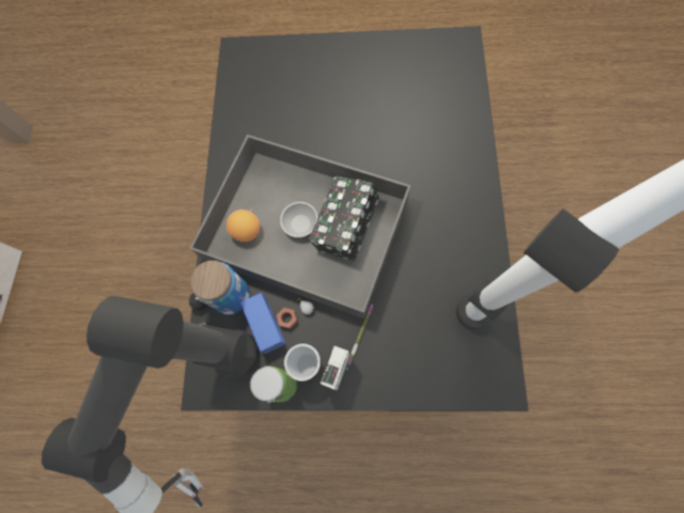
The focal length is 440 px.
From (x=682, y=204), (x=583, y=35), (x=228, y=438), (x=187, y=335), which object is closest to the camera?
(x=682, y=204)

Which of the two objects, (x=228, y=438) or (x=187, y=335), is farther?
(x=228, y=438)

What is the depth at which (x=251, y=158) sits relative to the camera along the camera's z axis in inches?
42.37

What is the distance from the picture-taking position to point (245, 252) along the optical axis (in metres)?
1.008

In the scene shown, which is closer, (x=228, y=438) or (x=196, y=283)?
(x=196, y=283)

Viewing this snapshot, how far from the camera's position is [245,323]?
3.149 feet

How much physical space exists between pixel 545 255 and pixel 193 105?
6.222ft

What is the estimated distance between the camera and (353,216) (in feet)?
3.058

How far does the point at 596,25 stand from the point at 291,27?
1389 mm

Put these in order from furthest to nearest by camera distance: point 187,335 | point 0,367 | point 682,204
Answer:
point 0,367
point 187,335
point 682,204

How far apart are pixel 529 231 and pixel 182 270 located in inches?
53.48

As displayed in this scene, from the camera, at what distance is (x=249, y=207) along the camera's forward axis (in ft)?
3.420

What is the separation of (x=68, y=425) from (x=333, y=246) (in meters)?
0.546

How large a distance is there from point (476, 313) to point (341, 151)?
1.673 feet

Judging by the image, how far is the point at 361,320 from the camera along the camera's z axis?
3.109ft

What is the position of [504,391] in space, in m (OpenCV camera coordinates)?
(0.332, 0.275, 0.886)

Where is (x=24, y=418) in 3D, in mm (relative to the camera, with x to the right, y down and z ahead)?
(-1145, 583, 1569)

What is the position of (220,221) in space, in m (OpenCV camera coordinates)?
(-0.286, -0.082, 1.029)

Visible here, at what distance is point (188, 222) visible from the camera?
177.1 cm

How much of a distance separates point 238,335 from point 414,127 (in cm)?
66.0

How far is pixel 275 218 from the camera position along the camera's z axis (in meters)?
1.030

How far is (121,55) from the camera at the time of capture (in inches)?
81.10
